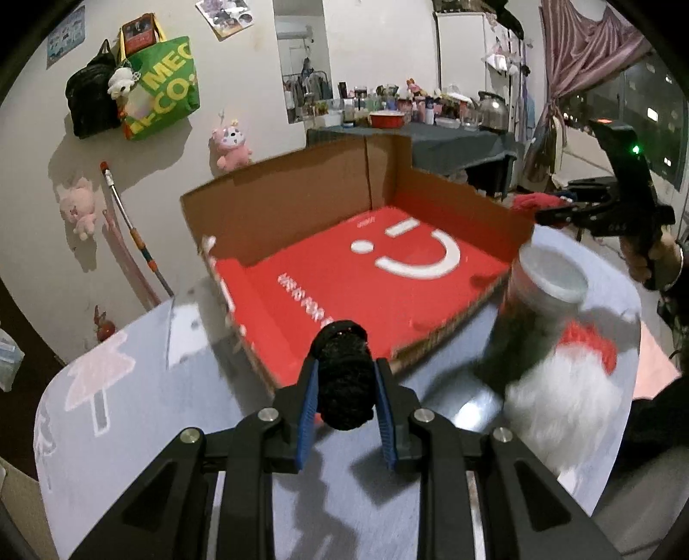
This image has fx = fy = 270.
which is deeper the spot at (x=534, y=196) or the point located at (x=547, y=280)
spot at (x=534, y=196)
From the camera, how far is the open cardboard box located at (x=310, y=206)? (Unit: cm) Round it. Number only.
37
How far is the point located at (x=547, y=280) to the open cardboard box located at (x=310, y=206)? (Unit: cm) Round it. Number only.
33
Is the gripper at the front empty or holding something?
It is holding a small black fuzzy object.
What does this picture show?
It shows a gripper with a black fuzzy object between its jaws in front of a red-lined cardboard box on a table in a lived-in room.
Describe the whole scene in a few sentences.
A gripper holds a small black fuzzy object over a table with a pale blue cover, where there is a cardboard box with a red inside, a clear container and a fluffy red and white item. Bags and pink plush toys hang on the white wall behind, and a second table crowded with bottles and other items stands further back. On the right, a person's hand holds another dark gripper-like device near a window with a purple curtain.
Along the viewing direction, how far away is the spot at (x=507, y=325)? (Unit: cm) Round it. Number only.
16
